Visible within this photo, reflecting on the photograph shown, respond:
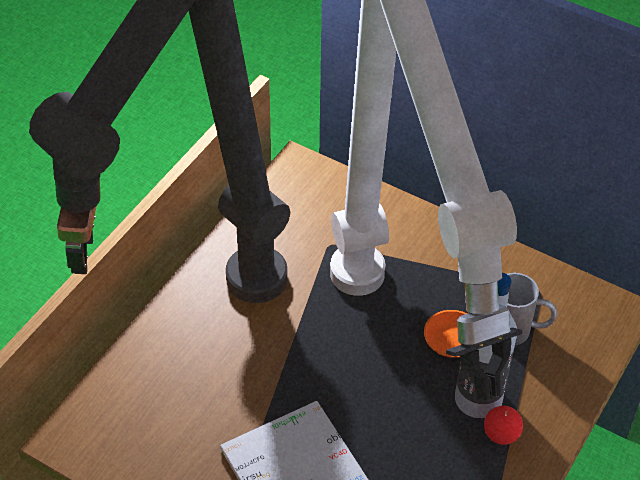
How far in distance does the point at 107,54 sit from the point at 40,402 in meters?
0.72

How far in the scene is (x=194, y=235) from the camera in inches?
93.45

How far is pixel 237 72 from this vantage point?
1.79 metres

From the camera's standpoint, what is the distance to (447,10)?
219.3 cm

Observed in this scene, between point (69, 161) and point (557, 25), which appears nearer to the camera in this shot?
point (69, 161)

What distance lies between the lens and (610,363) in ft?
6.98

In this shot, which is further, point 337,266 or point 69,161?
point 337,266

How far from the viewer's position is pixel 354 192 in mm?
2030

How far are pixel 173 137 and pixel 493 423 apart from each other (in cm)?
154.0

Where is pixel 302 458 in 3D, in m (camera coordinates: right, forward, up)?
(-0.027, 1.988, -0.333)

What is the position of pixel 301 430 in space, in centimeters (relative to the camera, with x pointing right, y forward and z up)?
(-2.9, 202.0, -29.5)

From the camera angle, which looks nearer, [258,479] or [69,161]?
[69,161]

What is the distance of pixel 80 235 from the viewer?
67.91 inches

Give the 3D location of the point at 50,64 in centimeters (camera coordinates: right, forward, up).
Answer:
(-71.5, 345.7, 46.5)

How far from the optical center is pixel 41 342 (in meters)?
2.04

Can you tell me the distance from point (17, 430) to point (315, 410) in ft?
1.58

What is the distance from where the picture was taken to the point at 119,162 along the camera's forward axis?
127.12 inches

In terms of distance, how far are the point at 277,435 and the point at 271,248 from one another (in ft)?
1.04

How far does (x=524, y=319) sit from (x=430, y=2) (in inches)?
21.97

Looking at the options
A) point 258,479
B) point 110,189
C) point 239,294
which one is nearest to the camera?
point 258,479

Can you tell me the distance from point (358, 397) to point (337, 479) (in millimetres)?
160

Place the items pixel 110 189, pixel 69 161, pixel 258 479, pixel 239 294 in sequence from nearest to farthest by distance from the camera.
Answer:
1. pixel 69 161
2. pixel 258 479
3. pixel 239 294
4. pixel 110 189

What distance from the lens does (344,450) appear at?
78.64 inches
